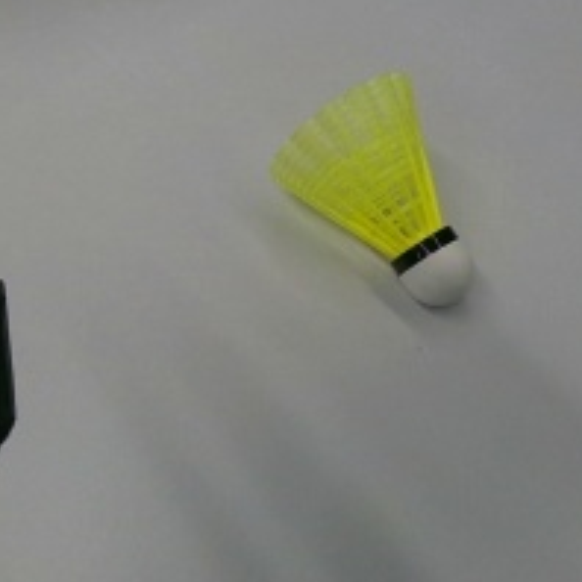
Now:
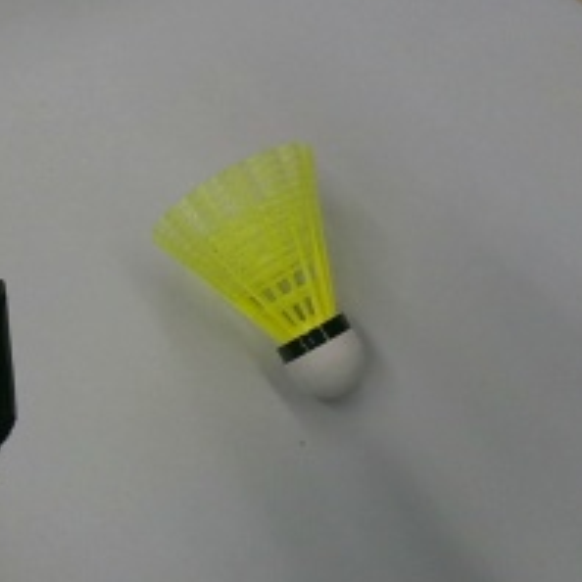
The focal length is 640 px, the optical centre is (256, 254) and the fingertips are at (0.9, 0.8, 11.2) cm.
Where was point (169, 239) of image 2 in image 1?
[292, 162]
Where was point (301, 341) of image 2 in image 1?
[415, 250]
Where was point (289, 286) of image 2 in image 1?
[405, 198]
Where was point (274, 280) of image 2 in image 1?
[392, 193]
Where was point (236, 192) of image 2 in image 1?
[360, 110]
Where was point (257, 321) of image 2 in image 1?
[370, 238]
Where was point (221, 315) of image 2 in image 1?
[329, 246]
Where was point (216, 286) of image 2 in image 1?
[334, 207]
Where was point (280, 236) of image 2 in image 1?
[398, 150]
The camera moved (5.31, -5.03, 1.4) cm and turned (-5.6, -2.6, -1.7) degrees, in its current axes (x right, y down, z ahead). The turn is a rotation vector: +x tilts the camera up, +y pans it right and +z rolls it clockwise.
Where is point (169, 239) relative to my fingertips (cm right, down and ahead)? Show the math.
In image 1: (292, 162)
Lens distortion: small
Without the rotation = (292, 162) rotated by (5.6, 2.6, 1.7) degrees = (326, 98)
Parallax in x = 326 - 169 = 157 px
Pixels from centre = 326 - 256 = 70 px
Depth = (focal length * move right - pixels from centre * move ahead) / parallax = (640 * 5.31 - 70 * 1.4) / 157 = (3398.4 - 98) / 157 = 3300.4 / 157 = 21.0 cm
Right of the camera = (x - centre x) * depth / focal length = (169 - 256) * 21.0 / 640 = -2.9 cm
Down from the camera = (y - centre y) * depth / focal length = (239 - 254) * 21.0 / 640 = -0.5 cm
From the fingertips = (right, down, depth) - fingertips = (-2.9, -0.5, 21.0) - (0.9, 0.8, 11.2) = (-3.8, -1.3, 9.8) cm
Between the fingers? no
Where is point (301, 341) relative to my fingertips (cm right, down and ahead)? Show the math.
In image 1: (415, 250)
Lens distortion: small
Without the rotation = (415, 250) rotated by (5.6, 2.6, 1.7) degrees = (448, 192)
Parallax in y = 192 - 341 = -149 px
Pixels from centre = 192 - 254 = -62 px
Depth = (focal length * move down - pixels from centre * move ahead) / parallax = (640 * (-5.03) - (-62) * 1.4) / (-149) = (-3219.2 - (-86.8)) / (-149) = -3132.4 / (-149) = 21.0 cm
Right of the camera = (x - centre x) * depth / focal length = (301 - 256) * 21.0 / 640 = 1.5 cm
Down from the camera = (y - centre y) * depth / focal length = (341 - 254) * 21.0 / 640 = 2.9 cm
From the fingertips = (right, down, depth) - fingertips = (1.5, 2.9, 21.0) - (0.9, 0.8, 11.2) = (0.6, 2.1, 9.8) cm
Between the fingers? no
